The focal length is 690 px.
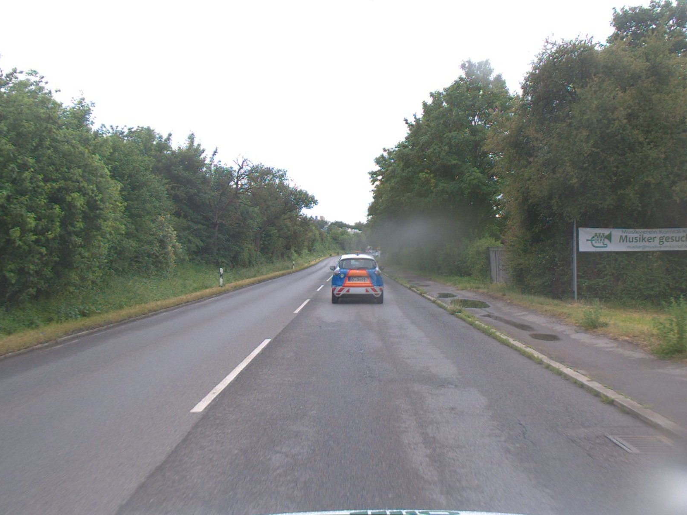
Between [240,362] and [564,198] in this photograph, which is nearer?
[240,362]

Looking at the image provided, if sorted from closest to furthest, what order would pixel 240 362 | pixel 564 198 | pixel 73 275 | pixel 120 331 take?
pixel 240 362 → pixel 120 331 → pixel 73 275 → pixel 564 198

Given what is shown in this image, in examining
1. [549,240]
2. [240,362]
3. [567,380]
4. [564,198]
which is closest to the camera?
[567,380]

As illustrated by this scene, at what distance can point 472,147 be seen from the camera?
4911 cm

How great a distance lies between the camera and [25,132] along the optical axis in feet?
57.0

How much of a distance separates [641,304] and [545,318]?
5268mm

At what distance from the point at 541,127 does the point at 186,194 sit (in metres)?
31.7

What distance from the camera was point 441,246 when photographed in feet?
164

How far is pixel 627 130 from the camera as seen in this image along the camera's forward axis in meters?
19.3

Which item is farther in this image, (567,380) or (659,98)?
(659,98)

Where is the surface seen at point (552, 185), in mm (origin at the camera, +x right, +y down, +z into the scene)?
(6154, -2014, 20152)

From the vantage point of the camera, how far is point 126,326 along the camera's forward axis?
17.9 metres

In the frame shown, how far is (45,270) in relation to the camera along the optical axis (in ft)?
59.0

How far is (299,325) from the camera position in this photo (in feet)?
53.3

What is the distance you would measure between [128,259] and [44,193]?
52.6 ft

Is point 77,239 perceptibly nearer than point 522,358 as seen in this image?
No

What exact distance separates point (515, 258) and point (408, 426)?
18.6 m

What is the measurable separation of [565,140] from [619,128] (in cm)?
192

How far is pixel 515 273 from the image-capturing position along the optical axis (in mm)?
25141

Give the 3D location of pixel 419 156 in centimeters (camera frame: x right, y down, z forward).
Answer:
(530, -669, 4818)

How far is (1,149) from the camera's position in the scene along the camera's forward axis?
16.6 meters

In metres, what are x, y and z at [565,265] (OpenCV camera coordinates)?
(6.93, 0.23, 21.42)

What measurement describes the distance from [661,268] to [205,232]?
113ft
